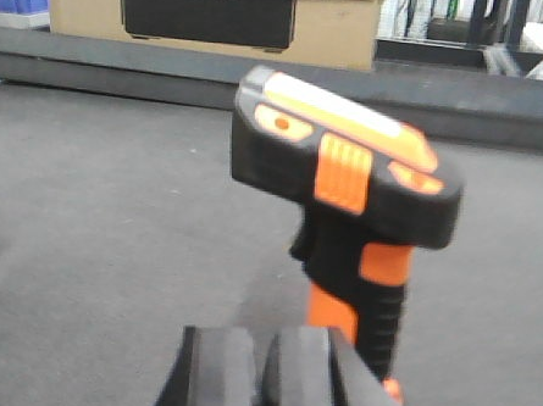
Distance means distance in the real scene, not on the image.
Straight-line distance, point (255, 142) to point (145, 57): 0.691 m.
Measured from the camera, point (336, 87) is 0.838 m away.
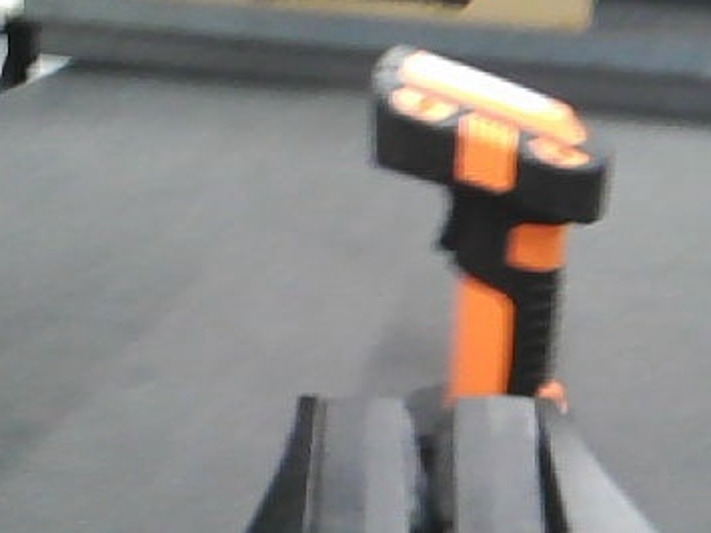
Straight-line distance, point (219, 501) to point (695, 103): 0.674 m.
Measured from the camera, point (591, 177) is 0.388 m away.
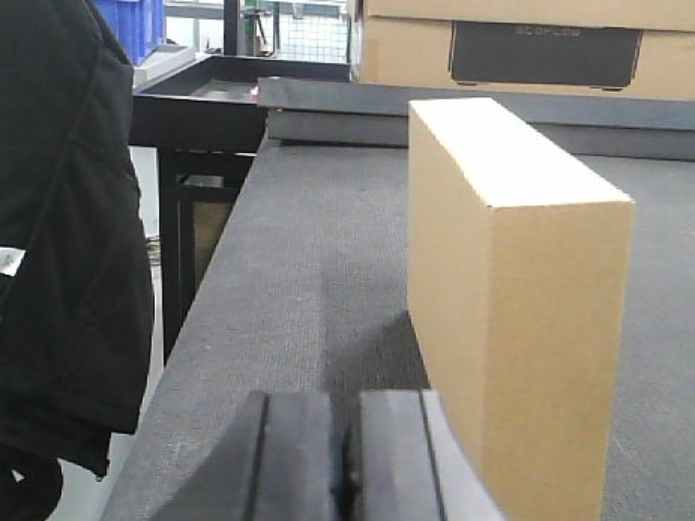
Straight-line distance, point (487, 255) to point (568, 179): 0.051 m.
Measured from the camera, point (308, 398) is 0.102 m away.
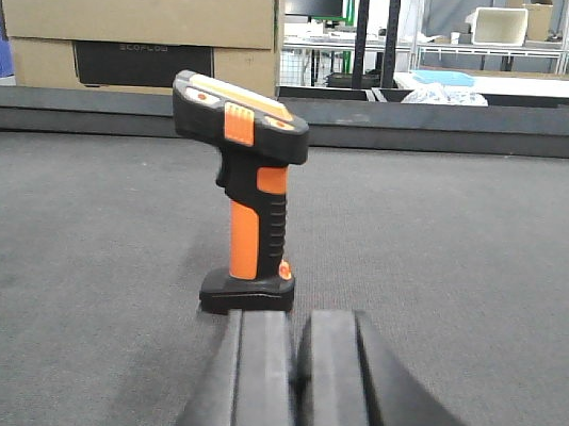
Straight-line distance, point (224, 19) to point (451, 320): 0.724 m.
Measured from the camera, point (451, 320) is 0.431 m away.
